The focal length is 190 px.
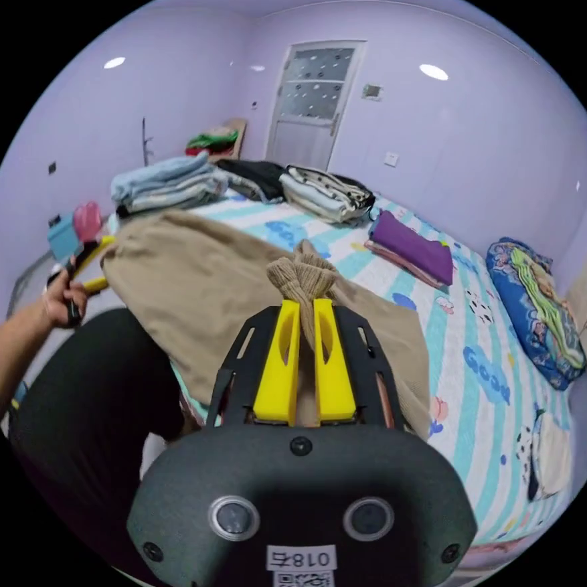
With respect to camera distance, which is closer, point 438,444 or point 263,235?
point 438,444

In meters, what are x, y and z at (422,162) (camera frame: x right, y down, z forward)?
(0.954, -1.011, 1.032)

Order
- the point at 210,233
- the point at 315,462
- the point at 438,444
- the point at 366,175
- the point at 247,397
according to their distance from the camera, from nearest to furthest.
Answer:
the point at 315,462 < the point at 247,397 < the point at 438,444 < the point at 210,233 < the point at 366,175

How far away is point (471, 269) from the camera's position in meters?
0.777

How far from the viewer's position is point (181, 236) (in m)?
0.381

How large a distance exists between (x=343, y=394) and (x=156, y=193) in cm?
73.0

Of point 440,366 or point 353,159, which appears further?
point 353,159

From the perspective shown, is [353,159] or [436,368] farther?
[353,159]

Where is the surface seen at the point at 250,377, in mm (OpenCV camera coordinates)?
(-18, 33, 71)

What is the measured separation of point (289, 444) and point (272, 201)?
2.688 ft

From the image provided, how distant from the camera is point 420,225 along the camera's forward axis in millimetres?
1050

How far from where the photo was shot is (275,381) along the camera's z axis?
0.069 m

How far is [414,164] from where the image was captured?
3.545ft

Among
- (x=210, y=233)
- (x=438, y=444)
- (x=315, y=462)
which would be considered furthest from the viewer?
(x=210, y=233)

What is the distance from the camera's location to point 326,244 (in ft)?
1.924

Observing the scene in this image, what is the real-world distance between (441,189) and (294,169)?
1176mm

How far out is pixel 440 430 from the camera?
21.4 centimetres

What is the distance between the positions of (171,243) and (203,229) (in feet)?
0.270

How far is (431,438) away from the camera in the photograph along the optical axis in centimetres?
20.6

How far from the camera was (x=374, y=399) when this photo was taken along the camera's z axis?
0.194 ft

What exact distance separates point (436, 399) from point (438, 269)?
440 millimetres

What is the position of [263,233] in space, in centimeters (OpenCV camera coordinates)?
(-9.3, -18.2, 56.1)

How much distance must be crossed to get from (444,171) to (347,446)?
5.606 ft
